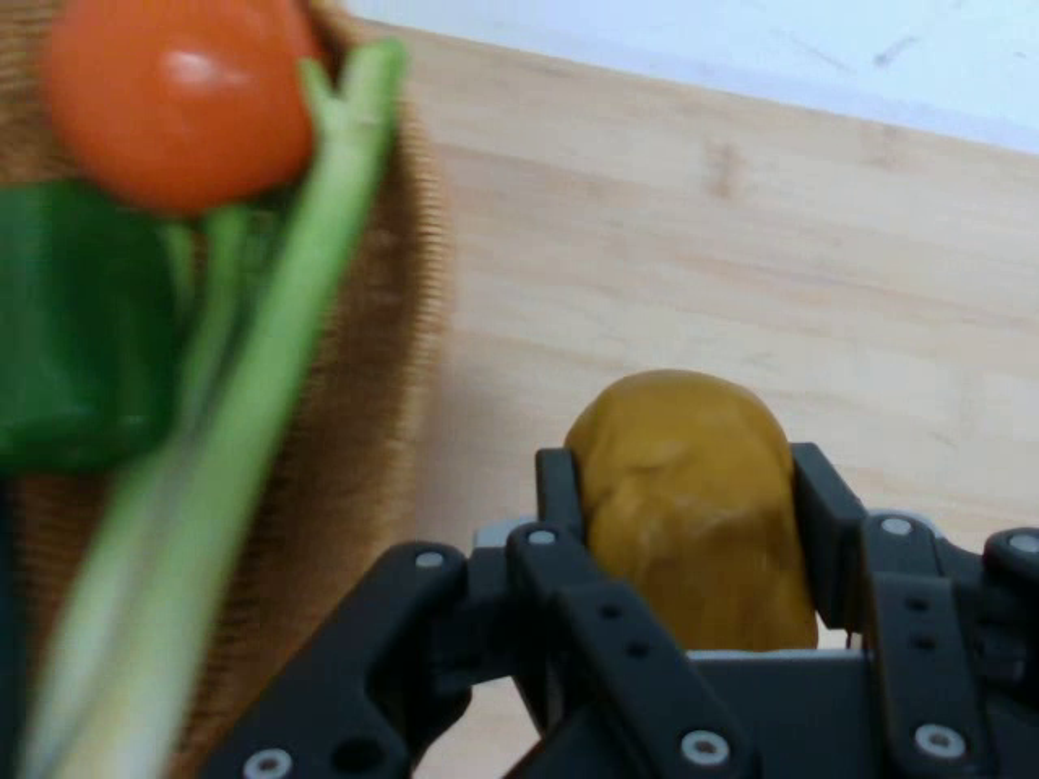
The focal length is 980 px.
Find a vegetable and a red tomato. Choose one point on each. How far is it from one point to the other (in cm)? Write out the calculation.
Vegetable: pixel (88, 304), depth ≈ 28.9 cm
Red tomato: pixel (174, 98), depth ≈ 27.6 cm
Gap across the image ≈ 6.4 cm
Depth gap = 28.9 − 27.6 = 1.3 cm
Total distance = √(gap across the image² + depth gap²) = √(6.4² + 1.3²) = 6.5 cm
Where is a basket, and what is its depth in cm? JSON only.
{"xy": [336, 507], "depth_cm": 35.1}
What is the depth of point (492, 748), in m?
0.355
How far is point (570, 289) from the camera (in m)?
0.384
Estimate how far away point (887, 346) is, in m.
0.387
